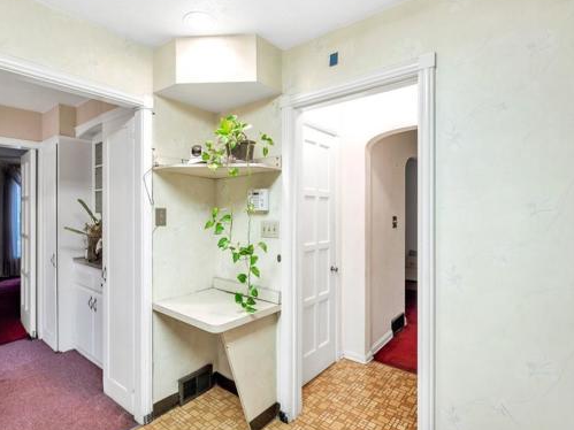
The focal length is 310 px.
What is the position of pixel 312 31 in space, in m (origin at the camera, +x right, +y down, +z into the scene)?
(0.14, -1.08, 1.86)

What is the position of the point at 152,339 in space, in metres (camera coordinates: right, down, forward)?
(-0.89, 0.82, 2.02)

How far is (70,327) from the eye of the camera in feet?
9.71

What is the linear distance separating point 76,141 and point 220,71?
201 centimetres

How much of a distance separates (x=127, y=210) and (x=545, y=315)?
2.27m

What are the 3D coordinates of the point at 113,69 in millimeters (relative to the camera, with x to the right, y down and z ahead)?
(-1040, -869, 1808)

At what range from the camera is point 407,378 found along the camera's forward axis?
2.62 m

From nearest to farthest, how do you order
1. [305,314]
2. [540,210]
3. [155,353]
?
[540,210]
[155,353]
[305,314]

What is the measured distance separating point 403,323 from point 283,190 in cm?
257

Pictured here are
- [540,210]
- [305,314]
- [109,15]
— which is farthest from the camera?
[305,314]

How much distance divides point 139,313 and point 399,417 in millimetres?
1831

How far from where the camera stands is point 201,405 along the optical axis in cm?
219

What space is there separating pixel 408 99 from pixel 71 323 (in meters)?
3.71

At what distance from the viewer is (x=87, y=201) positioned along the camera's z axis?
3122 millimetres

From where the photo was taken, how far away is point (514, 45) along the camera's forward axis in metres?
1.35

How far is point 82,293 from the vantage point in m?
2.84

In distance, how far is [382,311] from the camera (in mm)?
3216

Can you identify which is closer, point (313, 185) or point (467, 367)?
point (467, 367)

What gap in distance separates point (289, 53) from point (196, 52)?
597 millimetres

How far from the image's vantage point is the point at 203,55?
1.86 metres

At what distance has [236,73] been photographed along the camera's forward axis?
1.86 metres

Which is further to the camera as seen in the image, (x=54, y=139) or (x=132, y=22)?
(x=54, y=139)

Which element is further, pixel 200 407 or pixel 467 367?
pixel 200 407
